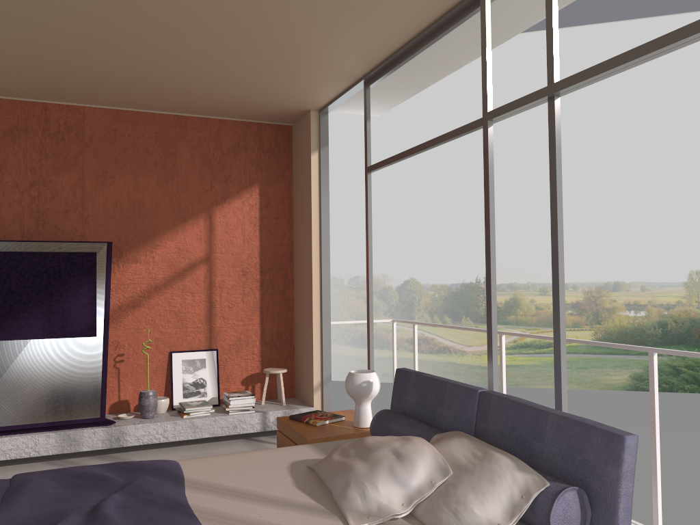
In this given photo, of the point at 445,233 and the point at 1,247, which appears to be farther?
the point at 445,233

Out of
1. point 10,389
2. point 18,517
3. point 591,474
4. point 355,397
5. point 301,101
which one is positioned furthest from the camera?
point 301,101

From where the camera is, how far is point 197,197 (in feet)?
19.8

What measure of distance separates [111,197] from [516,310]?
59.2 feet

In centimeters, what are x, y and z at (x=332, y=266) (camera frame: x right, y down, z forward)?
(-68, 15, 2361)

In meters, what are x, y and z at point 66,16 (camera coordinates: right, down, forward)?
(-1.78, -1.54, 3.81)

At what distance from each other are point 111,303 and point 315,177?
2.27 meters

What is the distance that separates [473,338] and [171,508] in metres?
20.4

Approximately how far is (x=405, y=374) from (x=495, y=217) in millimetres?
19229

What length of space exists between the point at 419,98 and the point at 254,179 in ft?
58.3

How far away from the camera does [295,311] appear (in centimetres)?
635

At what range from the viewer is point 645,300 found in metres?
20.4

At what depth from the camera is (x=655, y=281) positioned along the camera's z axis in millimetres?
20372

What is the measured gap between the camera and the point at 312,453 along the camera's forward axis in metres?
3.19

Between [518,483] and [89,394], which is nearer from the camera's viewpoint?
[518,483]

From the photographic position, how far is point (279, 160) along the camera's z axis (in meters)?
6.38

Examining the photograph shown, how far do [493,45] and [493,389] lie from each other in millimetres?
2489

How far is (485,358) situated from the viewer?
21.9m

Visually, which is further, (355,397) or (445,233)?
(445,233)

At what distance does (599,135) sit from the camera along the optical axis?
68.9ft

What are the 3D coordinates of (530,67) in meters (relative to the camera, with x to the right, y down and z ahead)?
(6.46, -6.99, 21.73)

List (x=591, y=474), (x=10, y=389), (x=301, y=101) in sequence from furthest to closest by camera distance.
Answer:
(x=301, y=101) > (x=10, y=389) > (x=591, y=474)

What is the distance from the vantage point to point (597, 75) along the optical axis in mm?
2700
